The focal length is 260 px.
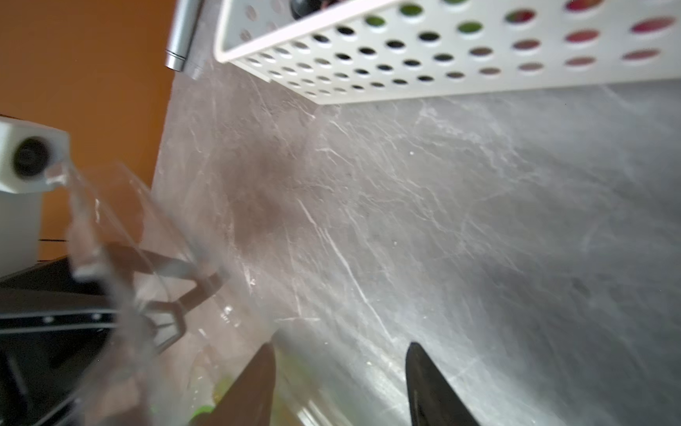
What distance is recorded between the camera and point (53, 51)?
0.423m

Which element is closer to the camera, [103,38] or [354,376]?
[354,376]

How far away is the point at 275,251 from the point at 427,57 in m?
0.183

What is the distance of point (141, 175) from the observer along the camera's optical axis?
0.535 metres

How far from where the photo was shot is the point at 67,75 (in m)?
0.439

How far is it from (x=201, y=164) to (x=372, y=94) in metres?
0.290

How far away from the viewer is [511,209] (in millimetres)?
127

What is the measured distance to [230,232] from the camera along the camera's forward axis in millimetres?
292

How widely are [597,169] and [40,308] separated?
0.235m

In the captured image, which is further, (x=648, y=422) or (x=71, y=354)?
(x=71, y=354)

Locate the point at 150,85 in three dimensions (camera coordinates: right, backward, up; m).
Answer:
(-0.376, -0.513, 0.235)

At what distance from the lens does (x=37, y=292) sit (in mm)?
114

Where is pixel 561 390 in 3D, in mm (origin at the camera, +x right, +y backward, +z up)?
(90, -109, -67)

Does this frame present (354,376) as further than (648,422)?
Yes

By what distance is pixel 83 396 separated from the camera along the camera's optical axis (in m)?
0.118

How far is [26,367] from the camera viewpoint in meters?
0.111

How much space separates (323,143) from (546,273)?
0.164 meters

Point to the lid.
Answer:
[134, 242]
